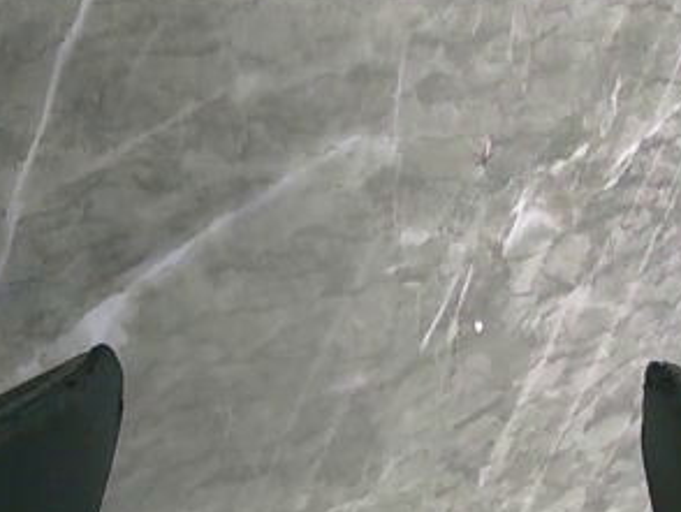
Checking: how far is the point at (123,119) from my camera right now? Measure in inches. Return JSON. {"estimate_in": 8.1}
I need to know which of the point at (374,388) and the point at (283,52) is farther from the camera. Return JSON. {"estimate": "point at (374,388)"}
Please estimate how far the point at (427,49) lies from the point at (123,119). Measure in inches. Return JSON. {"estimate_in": 3.4}
Please determine how far apart the point at (42,42) and the point at (374,388) are. Measure in inches. Return JSON. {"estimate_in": 5.2}
Distance, the point at (286,418) to the point at (283,52)? Measure in inches. Return JSON. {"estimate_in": 3.9}
Let me know the depth of the point at (459,172). Measure in inches. Return JSON. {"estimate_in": 10.4}
